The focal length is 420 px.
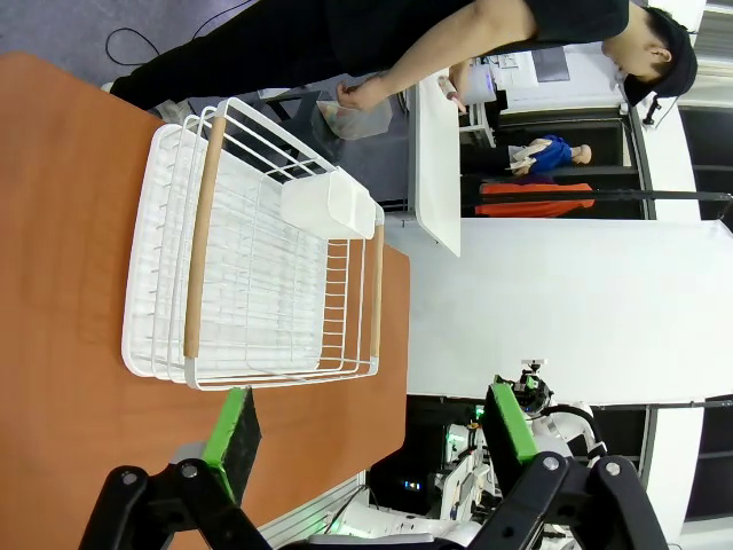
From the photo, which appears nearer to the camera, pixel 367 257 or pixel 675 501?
pixel 367 257

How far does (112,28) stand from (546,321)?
2.092 metres

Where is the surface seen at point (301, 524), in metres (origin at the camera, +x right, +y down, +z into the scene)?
(-0.146, 0.558, 0.837)

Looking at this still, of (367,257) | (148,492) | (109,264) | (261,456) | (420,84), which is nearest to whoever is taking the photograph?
(148,492)

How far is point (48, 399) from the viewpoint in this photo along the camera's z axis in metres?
0.322

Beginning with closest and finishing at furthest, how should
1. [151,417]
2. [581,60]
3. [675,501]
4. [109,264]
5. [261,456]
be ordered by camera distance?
[109,264] < [151,417] < [261,456] < [675,501] < [581,60]

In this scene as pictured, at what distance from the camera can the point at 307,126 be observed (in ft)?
5.189

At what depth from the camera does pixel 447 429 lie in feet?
6.632

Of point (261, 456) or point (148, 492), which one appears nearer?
point (148, 492)

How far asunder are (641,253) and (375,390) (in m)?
1.429

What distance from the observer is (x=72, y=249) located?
0.360 metres

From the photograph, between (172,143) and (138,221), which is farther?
(172,143)

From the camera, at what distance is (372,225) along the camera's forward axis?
664 mm

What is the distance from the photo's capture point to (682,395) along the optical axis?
56.11 inches

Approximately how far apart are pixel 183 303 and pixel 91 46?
115.4cm

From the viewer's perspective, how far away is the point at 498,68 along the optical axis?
3.608 metres

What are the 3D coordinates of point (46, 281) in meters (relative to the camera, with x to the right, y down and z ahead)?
(-0.321, 0.000, 0.331)

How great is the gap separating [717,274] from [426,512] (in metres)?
2.084

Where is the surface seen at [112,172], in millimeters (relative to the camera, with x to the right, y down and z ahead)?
(-288, -124, 402)

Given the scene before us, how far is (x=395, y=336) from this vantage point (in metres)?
1.153

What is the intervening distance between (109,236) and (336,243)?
1.696 feet

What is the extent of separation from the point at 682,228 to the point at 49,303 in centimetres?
219.2

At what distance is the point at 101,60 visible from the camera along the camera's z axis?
3.411 ft
